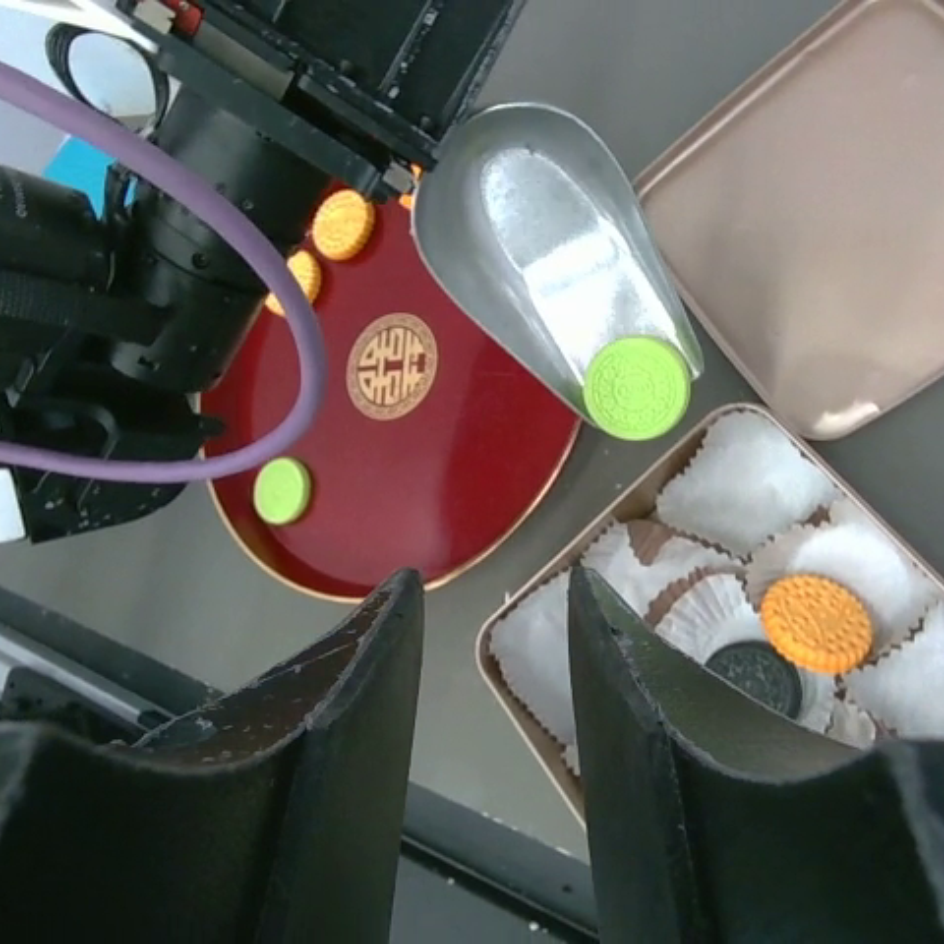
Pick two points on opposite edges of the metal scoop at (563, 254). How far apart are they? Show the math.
True size ≈ 7.8 cm
Edges: (455, 302), (642, 221)
Apparent size = √((642 − 455)² + (302 − 221)²) = 204 px
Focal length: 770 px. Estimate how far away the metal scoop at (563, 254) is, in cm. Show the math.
Distance = focal length × true size / apparent size = 770 × 7.8 / 204 = 29.4 cm
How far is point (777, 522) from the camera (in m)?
0.354
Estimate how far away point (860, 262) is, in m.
0.380
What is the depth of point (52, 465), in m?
0.272
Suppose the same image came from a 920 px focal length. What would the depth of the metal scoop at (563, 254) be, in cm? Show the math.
Distance = focal length × true size / apparent size = 920 × 7.8 / 204 = 35.2 cm
